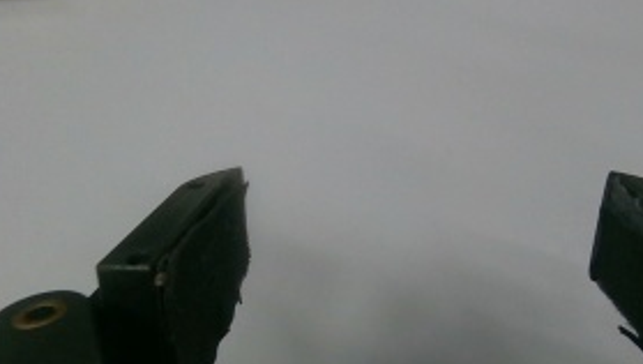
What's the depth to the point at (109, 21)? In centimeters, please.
~25.4 cm.

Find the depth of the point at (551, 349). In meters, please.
~0.143 m.

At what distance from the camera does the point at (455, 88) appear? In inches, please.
~8.4 in.

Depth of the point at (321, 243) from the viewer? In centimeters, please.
~17.1 cm.

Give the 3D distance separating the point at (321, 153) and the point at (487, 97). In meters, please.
~0.076 m.

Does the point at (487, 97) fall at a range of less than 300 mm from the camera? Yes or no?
Yes.

